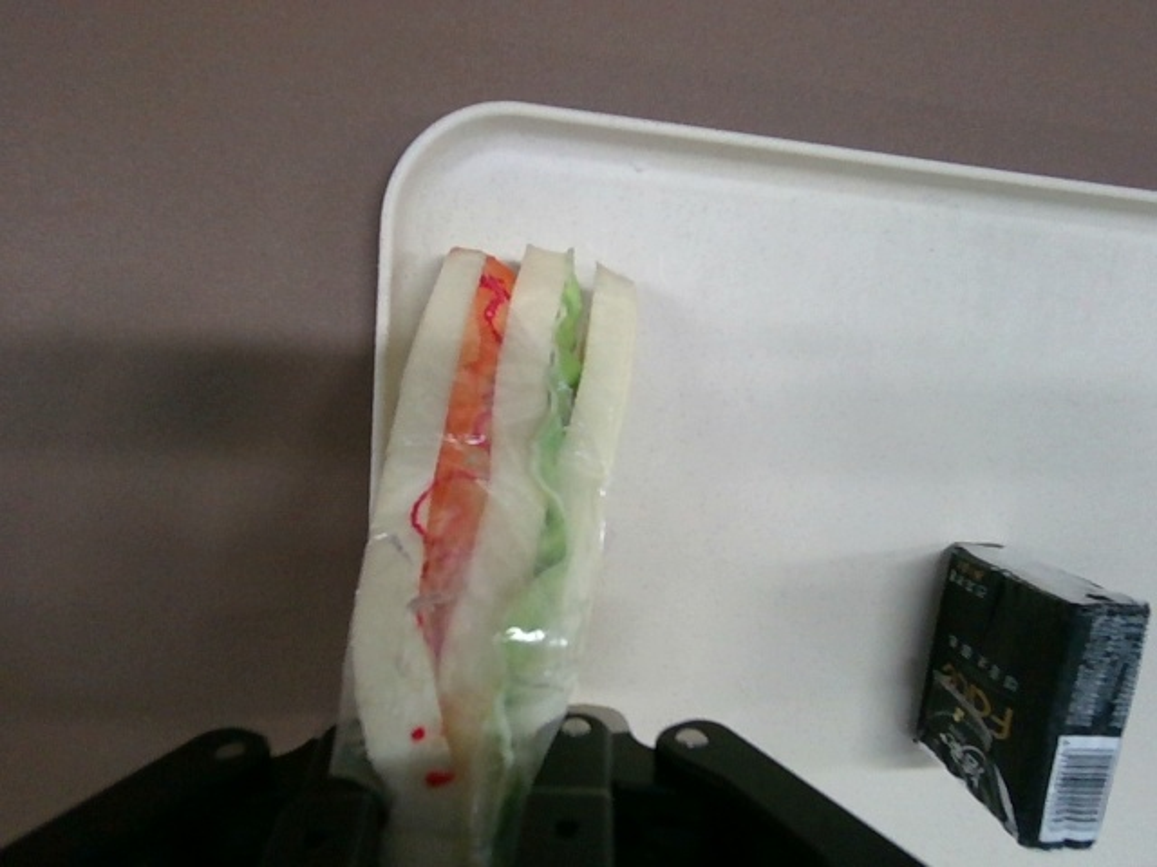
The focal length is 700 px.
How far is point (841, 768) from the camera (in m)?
0.242
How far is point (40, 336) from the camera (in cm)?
18.6
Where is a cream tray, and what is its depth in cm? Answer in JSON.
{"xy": [798, 362], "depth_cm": 21.7}
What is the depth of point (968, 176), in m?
0.213
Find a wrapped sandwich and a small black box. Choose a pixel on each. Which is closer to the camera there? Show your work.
Wrapped sandwich: at (490, 578), depth ≈ 12.2 cm
Small black box: at (1029, 714), depth ≈ 19.2 cm
Depths: 12.2 < 19.2
Answer: wrapped sandwich
